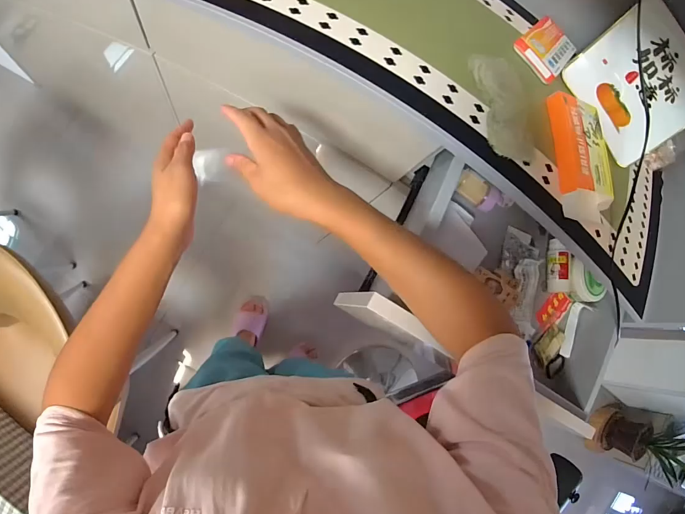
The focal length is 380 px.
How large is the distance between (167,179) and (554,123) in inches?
18.64

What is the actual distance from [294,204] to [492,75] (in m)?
0.288

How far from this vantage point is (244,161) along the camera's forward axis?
36.1cm

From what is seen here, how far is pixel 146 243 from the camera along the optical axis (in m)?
0.302

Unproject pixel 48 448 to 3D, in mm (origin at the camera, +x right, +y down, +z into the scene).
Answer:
(-231, 166, 211)

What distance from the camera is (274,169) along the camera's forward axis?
0.336m

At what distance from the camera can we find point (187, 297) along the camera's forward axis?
52.51 inches

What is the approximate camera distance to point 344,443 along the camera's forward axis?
0.283 metres

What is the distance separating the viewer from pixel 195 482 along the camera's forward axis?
0.724 ft

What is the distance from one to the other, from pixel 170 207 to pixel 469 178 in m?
0.416

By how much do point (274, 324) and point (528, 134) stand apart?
1.280 meters

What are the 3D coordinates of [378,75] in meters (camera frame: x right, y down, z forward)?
(0.048, -0.200, 0.389)

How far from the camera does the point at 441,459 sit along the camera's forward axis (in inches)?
9.91

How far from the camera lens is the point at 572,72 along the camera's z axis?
0.443m

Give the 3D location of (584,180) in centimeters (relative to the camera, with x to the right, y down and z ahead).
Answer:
(31.6, -8.9, 40.6)

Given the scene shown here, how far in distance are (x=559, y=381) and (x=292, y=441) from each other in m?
0.494

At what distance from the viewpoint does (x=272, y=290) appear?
4.607 ft
